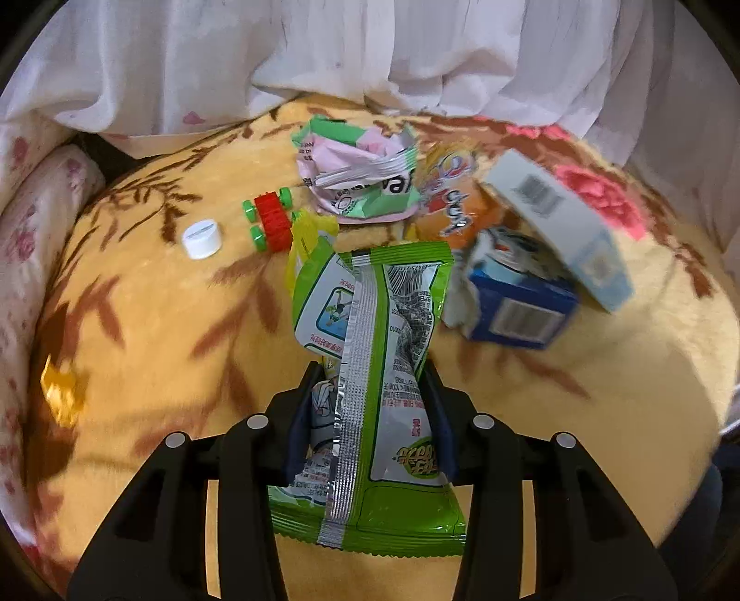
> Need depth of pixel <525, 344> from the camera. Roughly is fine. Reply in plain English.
From the viewpoint of this photo, pixel <525, 344> is 0.16 m away.
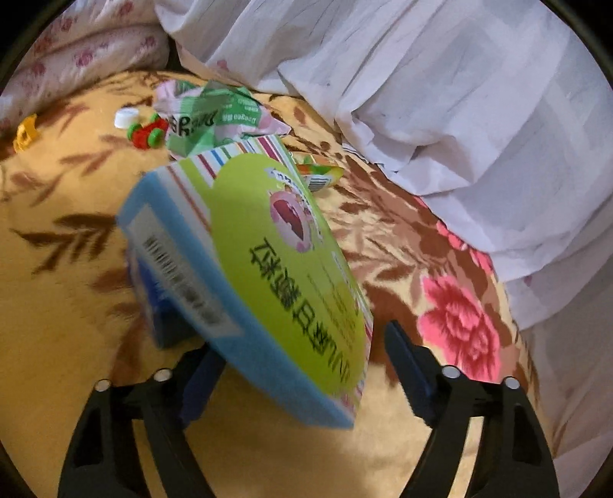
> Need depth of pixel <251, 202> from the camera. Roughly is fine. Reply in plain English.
From the viewpoint of this photo, pixel <251, 202> is 0.08 m away.
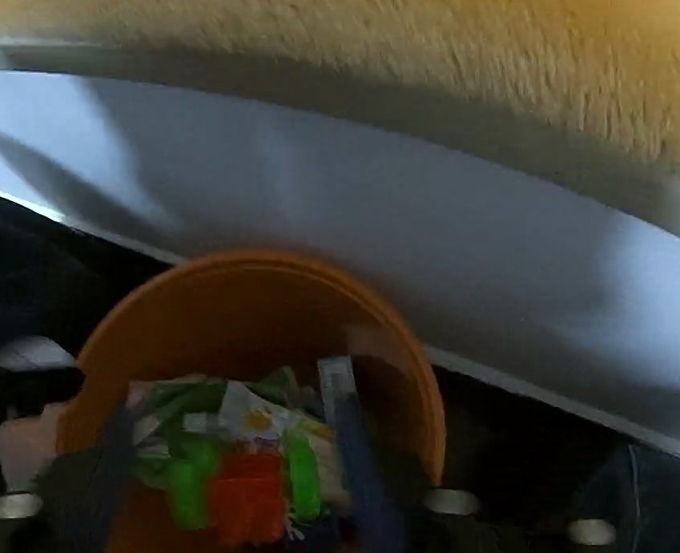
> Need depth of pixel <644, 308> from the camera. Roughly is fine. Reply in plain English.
From the viewpoint of this photo, pixel <644, 308> is 0.21 m away.
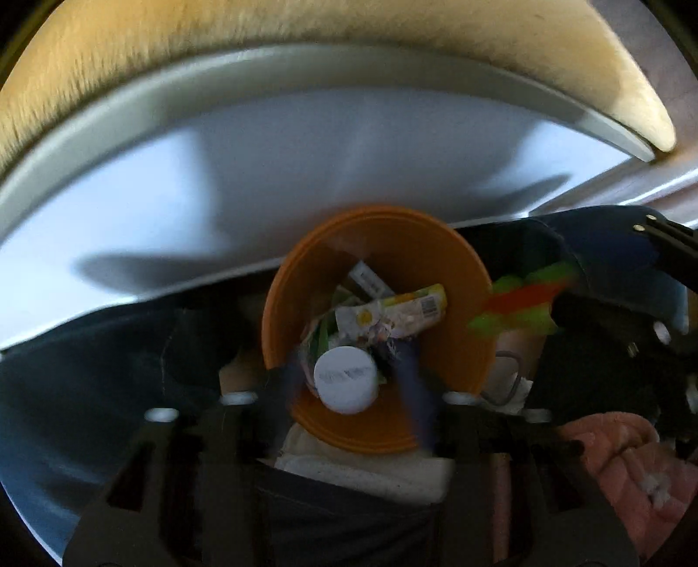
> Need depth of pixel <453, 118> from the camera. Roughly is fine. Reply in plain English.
From the viewpoint of this photo, pixel <453, 118> is 0.15 m away.
